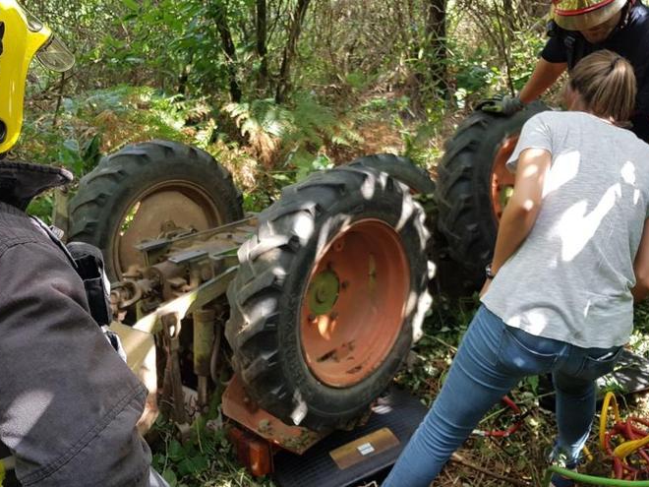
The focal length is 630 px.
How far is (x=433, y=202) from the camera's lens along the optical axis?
151 inches

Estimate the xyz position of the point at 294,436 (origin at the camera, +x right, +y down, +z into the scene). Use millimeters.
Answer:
(-140, 901, 2932)

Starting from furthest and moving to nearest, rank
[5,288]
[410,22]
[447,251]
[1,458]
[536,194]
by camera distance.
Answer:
[410,22] > [447,251] > [536,194] > [1,458] > [5,288]

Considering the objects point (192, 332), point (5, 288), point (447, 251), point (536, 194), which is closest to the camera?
point (5, 288)

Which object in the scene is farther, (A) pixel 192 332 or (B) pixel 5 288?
(A) pixel 192 332

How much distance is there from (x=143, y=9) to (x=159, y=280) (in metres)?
4.32

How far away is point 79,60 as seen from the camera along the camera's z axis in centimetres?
657

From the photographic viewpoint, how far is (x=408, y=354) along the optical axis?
134 inches

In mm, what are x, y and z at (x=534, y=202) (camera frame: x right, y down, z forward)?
(736, -145, 2178)

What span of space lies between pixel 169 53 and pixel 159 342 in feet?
14.4

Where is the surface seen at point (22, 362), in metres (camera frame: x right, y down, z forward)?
(-0.50, 0.20, 1.05)

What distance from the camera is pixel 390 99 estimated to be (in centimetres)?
744

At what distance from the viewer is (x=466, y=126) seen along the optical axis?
3.89m

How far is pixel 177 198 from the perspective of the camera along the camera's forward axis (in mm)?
3760

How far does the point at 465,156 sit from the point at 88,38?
235 inches

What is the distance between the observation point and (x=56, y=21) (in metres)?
7.52

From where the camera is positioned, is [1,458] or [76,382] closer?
[76,382]

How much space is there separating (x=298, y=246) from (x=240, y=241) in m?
0.79

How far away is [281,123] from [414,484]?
3986 mm

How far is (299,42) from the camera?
7134mm

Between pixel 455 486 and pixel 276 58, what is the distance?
515 centimetres

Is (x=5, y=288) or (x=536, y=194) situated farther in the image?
(x=536, y=194)

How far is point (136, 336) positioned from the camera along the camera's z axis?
242cm
